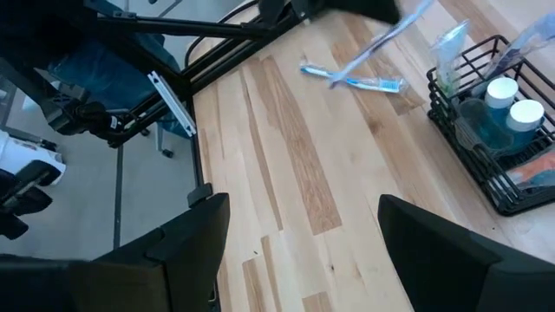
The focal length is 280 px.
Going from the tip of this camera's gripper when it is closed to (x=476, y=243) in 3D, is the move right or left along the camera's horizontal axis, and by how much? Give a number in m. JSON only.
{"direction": "right", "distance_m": 0.037}

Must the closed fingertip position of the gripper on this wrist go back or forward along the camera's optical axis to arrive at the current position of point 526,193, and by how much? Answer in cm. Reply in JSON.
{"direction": "forward", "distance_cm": 13.6}

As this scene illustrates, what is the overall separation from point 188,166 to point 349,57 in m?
1.492

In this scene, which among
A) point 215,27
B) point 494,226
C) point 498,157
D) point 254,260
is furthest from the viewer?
point 215,27

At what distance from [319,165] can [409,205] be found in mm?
347

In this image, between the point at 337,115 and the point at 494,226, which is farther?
the point at 337,115

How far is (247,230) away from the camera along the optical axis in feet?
1.524

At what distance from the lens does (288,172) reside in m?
0.463

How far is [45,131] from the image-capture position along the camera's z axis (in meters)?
2.933

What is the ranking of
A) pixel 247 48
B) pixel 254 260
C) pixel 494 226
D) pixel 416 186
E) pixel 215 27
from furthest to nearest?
pixel 247 48, pixel 215 27, pixel 254 260, pixel 416 186, pixel 494 226

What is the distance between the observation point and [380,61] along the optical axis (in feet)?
1.460

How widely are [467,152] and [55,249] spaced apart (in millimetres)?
2883

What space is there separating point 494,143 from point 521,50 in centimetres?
8.3

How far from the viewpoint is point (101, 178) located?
88.97 inches

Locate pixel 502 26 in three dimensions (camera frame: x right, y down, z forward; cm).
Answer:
(30.0, -17.5, 37.2)

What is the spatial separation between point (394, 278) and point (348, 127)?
0.715 feet

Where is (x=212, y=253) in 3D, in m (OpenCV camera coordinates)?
(-0.020, 0.030, 0.088)

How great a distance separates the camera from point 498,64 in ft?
0.848

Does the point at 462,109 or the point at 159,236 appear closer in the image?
the point at 159,236

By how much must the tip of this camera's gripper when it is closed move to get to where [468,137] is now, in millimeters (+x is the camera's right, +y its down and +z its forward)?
(174, -38, 160)

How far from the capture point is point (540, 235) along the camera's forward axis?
0.942 feet

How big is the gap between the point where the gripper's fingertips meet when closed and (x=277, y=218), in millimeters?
344

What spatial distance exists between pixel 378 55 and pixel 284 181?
0.255 metres

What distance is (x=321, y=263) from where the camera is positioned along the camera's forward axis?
0.388 metres

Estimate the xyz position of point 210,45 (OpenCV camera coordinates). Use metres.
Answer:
(-0.162, -0.269, 0.675)

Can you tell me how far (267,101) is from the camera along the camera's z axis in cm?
53.7

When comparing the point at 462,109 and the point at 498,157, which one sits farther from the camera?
the point at 462,109
